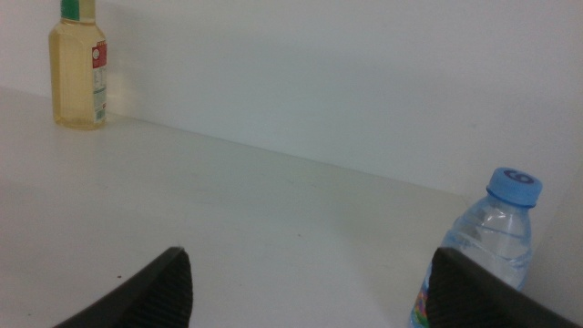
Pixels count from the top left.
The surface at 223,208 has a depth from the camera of forty-eight centimetres.
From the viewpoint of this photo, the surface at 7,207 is forty-one centimetres away.
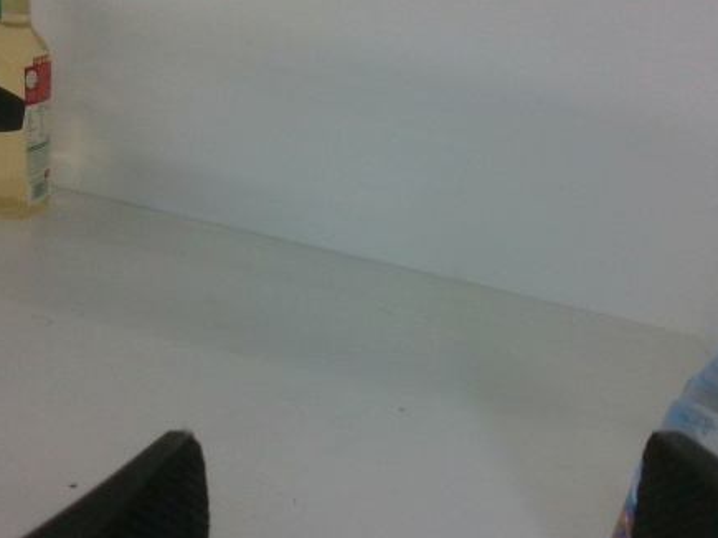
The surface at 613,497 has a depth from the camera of forty-one centimetres.
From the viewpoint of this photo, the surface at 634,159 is fifty-eight centimetres away.
